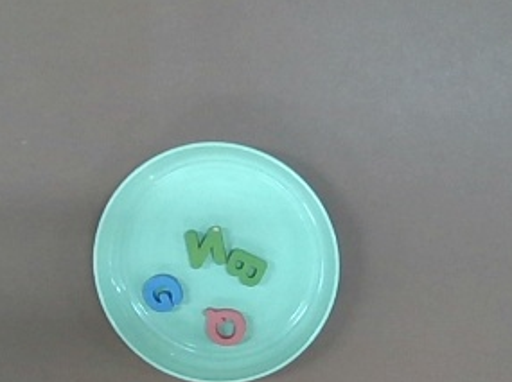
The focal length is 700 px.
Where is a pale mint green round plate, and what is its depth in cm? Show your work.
Position in the image: (268, 259)
Edges: (94, 262), (338, 262)
Apparent span = 338 − 94 = 244 px
Actual span ≈ 19.7 cm
Depth = focal length × actual span / apparent span = 700 × 19.7 / 244 = 56.5 cm
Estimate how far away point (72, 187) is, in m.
0.577
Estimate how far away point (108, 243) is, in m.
0.564
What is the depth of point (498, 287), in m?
0.573
